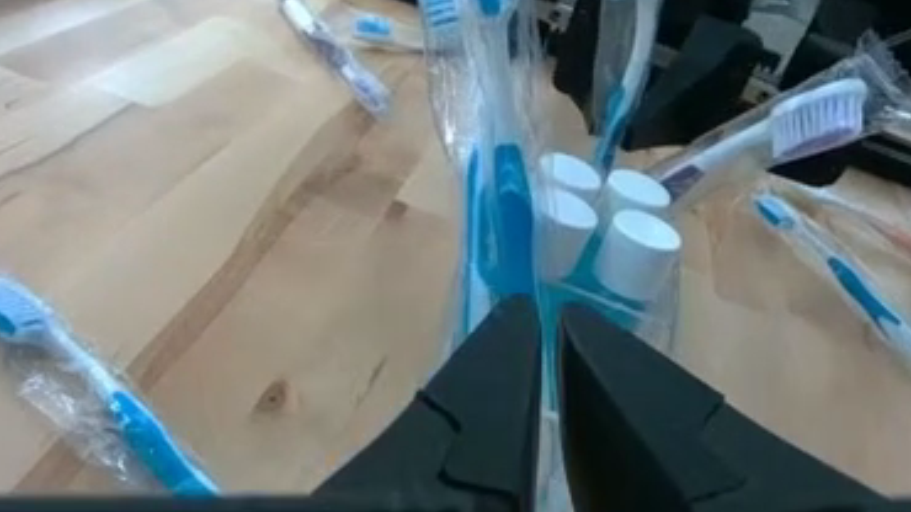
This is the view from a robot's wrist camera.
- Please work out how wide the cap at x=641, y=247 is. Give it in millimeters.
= 22
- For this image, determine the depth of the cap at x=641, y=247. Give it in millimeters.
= 242
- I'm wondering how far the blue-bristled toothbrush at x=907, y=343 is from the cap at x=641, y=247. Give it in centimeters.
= 26.1
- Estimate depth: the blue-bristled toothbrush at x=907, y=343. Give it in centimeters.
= 42.0
